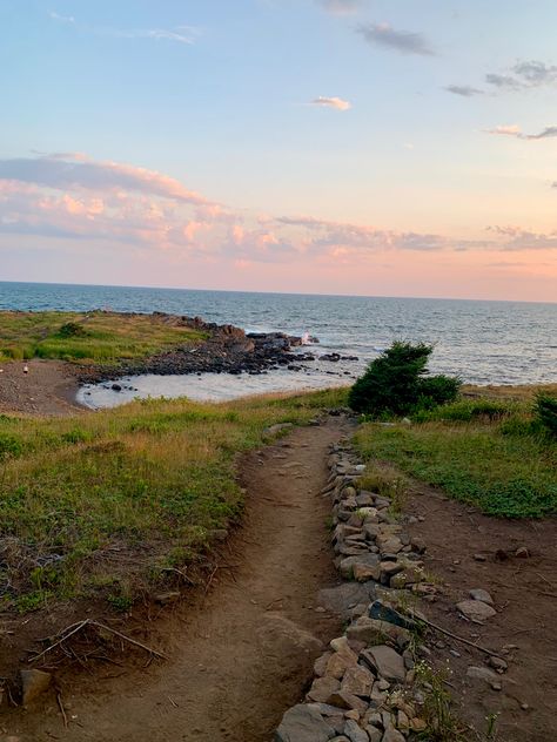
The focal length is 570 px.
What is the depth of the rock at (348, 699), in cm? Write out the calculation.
Edge pixels: (330, 696), (367, 708)
True size: about 36.0 cm
Apparent size = sqrt((367 - 330)^2 + (708 - 696)^2) = 39 px
Distance from the camera = focal length * true size / apparent size = 570 * 36.0 / 39 = 526.2 cm
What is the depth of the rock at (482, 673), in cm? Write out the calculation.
Edge pixels: (467, 669), (499, 679)
True size: about 34.6 cm
Apparent size = sqrt((499 - 467)^2 + (679 - 669)^2) = 34 px
Distance from the camera = focal length * true size / apparent size = 570 * 34.6 / 34 = 580.1 cm
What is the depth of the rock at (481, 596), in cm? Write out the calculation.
Edge pixels: (469, 592), (493, 601)
True size: about 33.7 cm
Apparent size = sqrt((493 - 469)^2 + (601 - 592)^2) = 26 px
Distance from the camera = focal length * true size / apparent size = 570 * 33.7 / 26 = 738.8 cm
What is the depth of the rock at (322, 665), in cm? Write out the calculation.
Edge pixels: (326, 651), (318, 677)
True size: about 28.3 cm
Apparent size = sqrt((326 - 318)^2 + (677 - 651)^2) = 27 px
Distance from the camera = focal length * true size / apparent size = 570 * 28.3 / 27 = 597.4 cm
